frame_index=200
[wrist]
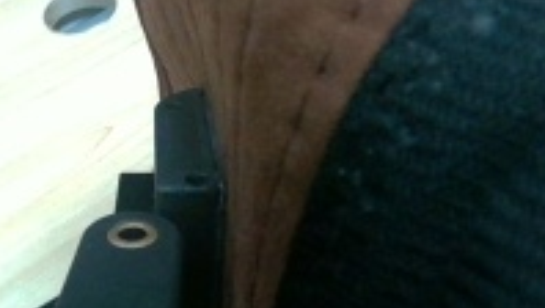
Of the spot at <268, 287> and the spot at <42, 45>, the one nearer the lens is the spot at <268, 287>.
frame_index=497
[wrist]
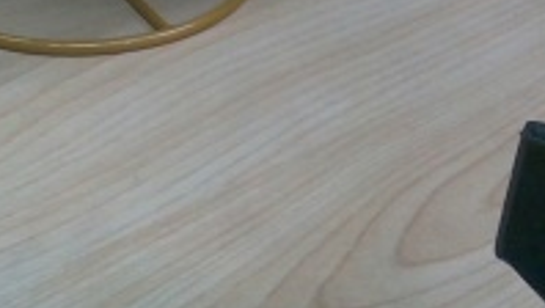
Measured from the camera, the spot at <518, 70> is 24.3 centimetres away.
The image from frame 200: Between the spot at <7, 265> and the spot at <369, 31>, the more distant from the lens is the spot at <7, 265>.
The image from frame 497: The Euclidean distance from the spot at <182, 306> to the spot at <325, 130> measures 8.1 centimetres.
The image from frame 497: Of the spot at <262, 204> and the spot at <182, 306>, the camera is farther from the spot at <262, 204>.
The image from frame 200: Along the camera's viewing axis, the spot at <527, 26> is 5.7 centimetres out.
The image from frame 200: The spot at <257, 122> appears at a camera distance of 7.5 centimetres.
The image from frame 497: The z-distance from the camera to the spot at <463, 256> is 17.4 centimetres.
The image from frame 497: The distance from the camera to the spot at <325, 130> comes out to 20.2 centimetres.
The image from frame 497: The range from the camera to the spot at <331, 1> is 26.3 centimetres.
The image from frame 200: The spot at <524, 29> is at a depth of 5.7 centimetres.
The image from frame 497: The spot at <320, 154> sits 19.3 centimetres from the camera.
